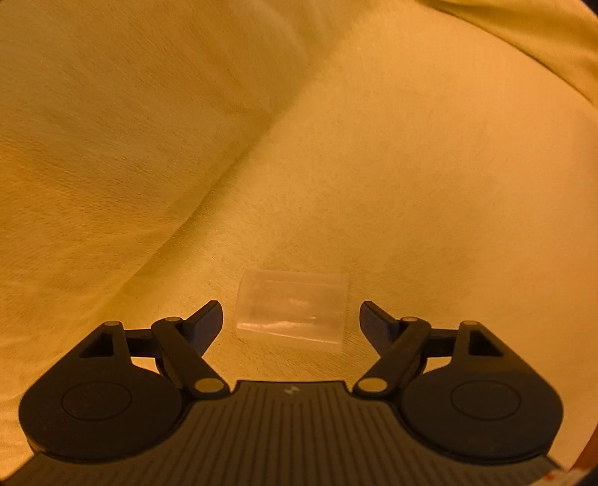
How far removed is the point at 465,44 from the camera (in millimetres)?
251

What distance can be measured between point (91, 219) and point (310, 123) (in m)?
0.200

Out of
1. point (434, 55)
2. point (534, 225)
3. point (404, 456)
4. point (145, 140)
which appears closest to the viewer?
point (404, 456)

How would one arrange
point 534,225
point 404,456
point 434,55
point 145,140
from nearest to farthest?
point 404,456 < point 145,140 < point 534,225 < point 434,55

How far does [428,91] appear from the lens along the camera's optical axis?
234mm

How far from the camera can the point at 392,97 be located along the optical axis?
0.778 feet

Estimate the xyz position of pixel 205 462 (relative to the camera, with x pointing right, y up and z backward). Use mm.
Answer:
(-17, -40, -38)

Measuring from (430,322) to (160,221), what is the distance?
8.39 inches

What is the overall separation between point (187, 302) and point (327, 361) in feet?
0.398

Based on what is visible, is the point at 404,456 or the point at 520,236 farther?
the point at 520,236

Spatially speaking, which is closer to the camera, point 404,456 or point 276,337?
point 404,456

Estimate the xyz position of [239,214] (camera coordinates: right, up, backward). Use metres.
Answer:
(-0.048, 0.028, -0.227)

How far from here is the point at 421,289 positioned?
189mm

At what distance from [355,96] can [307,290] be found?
0.193m

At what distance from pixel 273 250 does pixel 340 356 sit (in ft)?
0.310

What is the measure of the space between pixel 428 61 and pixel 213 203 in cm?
29.1

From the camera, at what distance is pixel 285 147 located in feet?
0.778

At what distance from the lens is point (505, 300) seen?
17.3cm

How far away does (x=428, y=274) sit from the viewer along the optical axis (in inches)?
7.50

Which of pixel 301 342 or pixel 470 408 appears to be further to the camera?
pixel 301 342

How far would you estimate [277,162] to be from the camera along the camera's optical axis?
0.769 feet

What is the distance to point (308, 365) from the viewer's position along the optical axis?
0.187 metres

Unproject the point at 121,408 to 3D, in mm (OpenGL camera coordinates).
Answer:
(-41, -37, -47)
